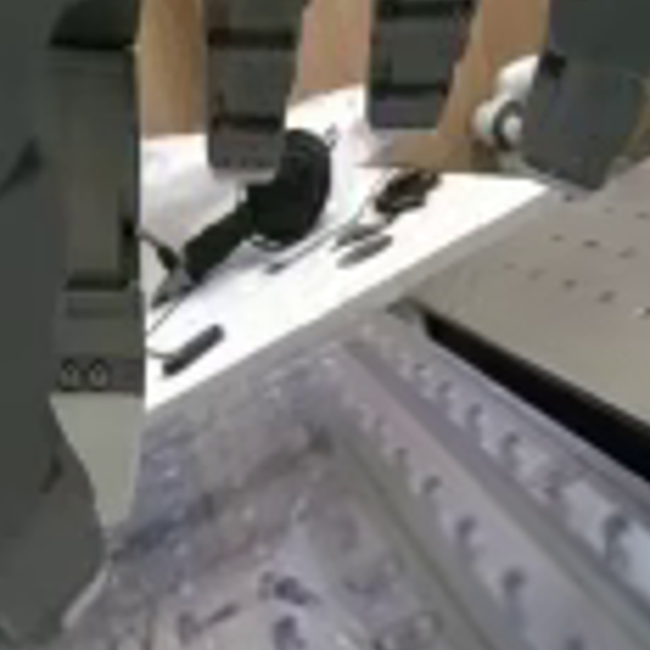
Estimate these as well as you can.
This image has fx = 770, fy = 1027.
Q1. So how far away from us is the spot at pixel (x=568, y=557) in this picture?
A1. Roughly 176mm.

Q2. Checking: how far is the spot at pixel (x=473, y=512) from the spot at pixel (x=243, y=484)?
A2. approx 96mm

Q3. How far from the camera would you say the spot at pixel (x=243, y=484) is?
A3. Close to 272mm.

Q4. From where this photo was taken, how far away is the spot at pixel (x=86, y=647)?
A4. Maybe 217mm.

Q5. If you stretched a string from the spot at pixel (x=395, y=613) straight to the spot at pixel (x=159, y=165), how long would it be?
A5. Approximately 933mm.

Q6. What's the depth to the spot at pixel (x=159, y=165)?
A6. I'd say 1054mm.

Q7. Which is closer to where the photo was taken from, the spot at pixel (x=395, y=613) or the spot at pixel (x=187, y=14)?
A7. the spot at pixel (x=395, y=613)

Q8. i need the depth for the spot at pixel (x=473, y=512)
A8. About 204mm from the camera.

